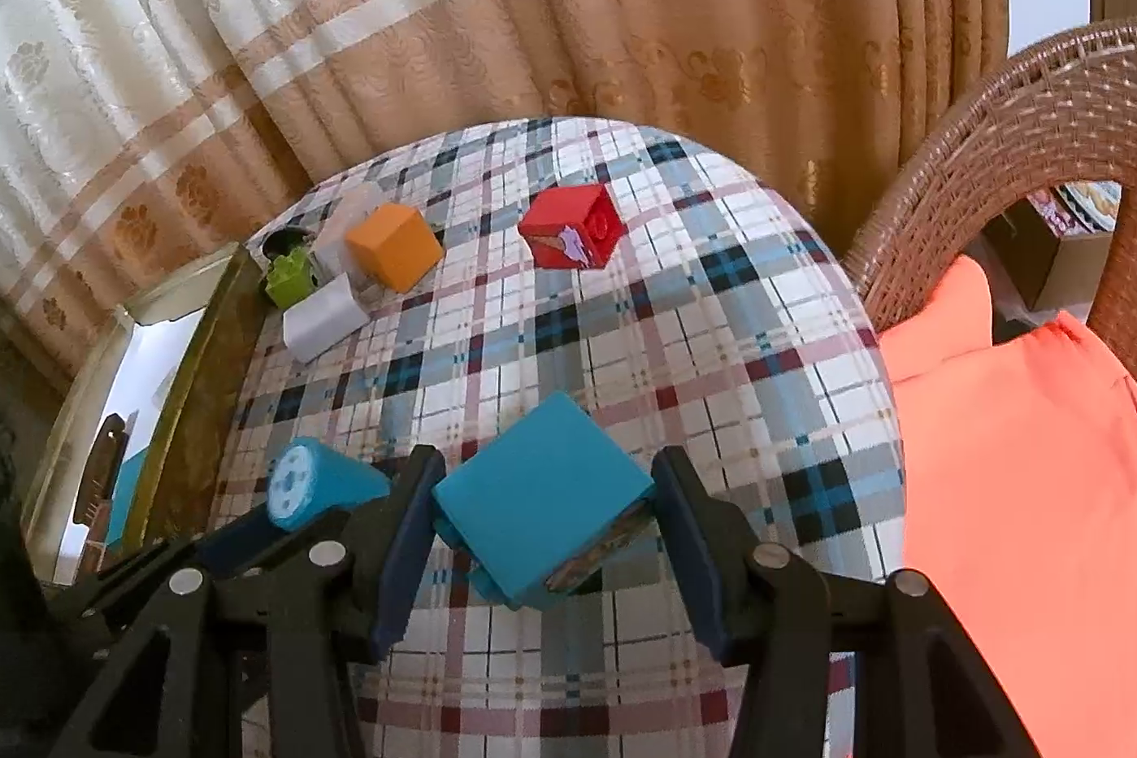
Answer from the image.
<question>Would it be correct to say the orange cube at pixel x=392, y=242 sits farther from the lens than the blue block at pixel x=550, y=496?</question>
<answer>yes</answer>
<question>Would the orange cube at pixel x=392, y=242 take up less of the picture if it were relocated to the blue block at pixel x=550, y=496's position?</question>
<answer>no</answer>
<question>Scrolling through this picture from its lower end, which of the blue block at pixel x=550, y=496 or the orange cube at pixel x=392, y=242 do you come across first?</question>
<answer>the blue block</answer>
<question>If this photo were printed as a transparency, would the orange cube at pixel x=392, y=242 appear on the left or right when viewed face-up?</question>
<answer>left</answer>
